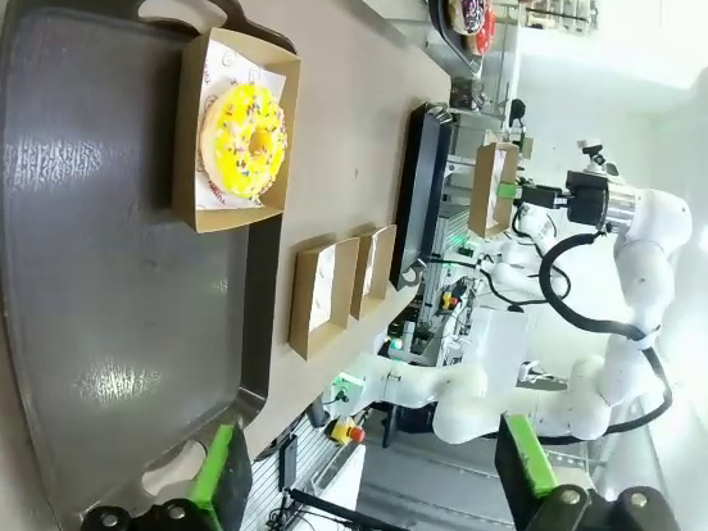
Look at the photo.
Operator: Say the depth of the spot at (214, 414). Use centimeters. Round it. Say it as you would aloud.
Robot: forty-five centimetres
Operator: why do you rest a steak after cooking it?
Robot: Resting lets the juices settle so less runs out when you cut it.
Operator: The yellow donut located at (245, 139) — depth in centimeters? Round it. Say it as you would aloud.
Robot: thirty-four centimetres
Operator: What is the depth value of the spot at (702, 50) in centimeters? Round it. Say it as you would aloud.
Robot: three hundred sixteen centimetres
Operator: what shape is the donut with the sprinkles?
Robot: Round ring
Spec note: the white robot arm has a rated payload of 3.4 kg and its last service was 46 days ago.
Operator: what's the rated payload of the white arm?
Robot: The white arm's rated payload is 3.4 kg.
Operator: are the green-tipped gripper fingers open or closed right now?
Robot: Open, fingers wide apart
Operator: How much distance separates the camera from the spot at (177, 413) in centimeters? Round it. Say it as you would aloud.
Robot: thirty-nine centimetres
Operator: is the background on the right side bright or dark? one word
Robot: Bright
